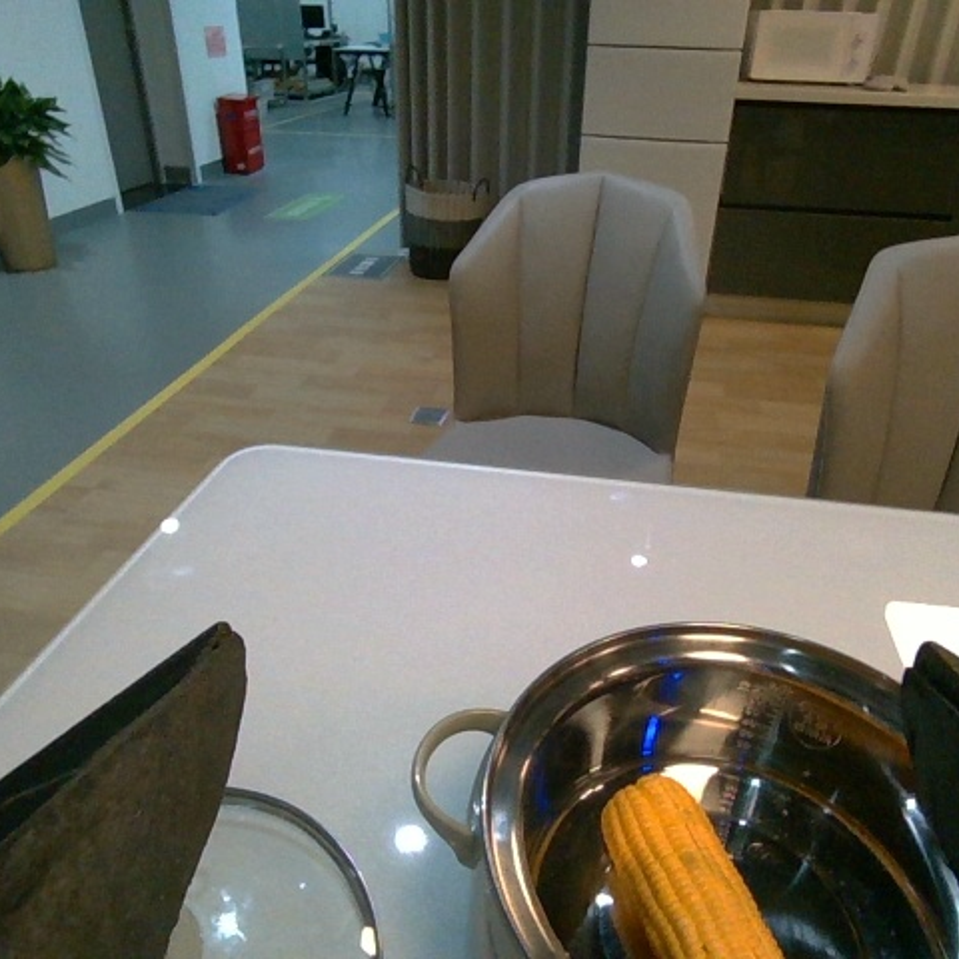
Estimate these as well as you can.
Question: Where does the pot at (742, 800) sit, left or right, with respect to the gripper? Tell me briefly.
Answer: The pot at (742, 800)? right.

Question: What distance is the pot at (742, 800) from the camera at in cm? Tell me briefly.
Answer: The pot at (742, 800) sits about 41.8 centimeters away.

Question: Gripper vs the pot at (742, 800) in the camera picture: move up or move down to point straight at it? Tell me briefly.
Answer: Down, in the image.

